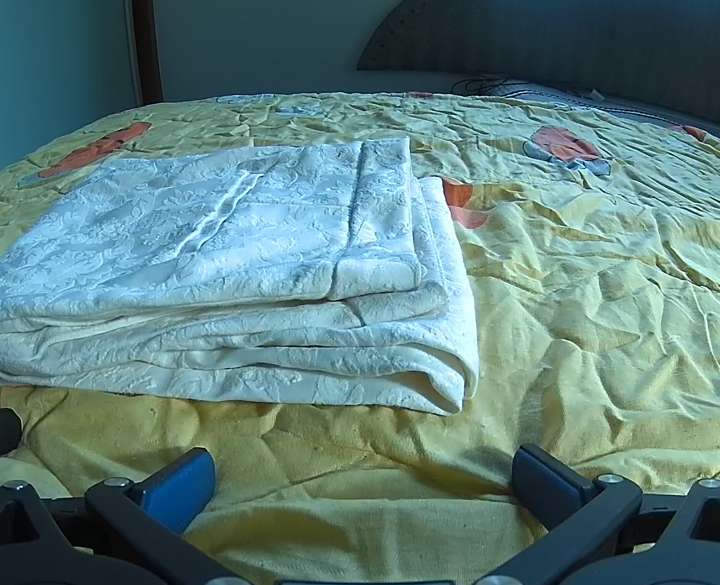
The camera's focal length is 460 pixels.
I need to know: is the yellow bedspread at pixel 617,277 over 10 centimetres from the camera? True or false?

True.

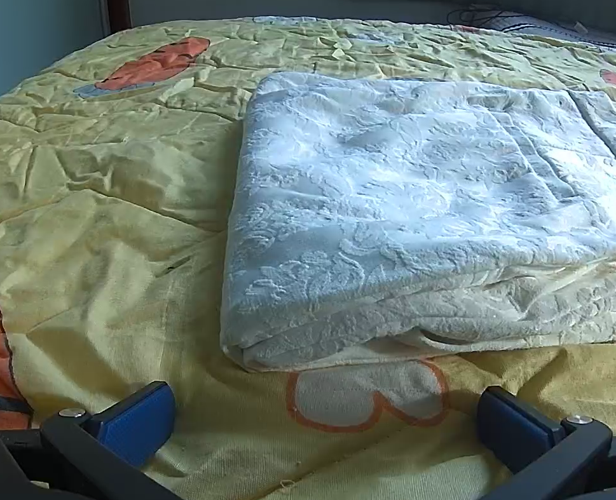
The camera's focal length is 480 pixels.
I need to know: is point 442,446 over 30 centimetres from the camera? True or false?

False.

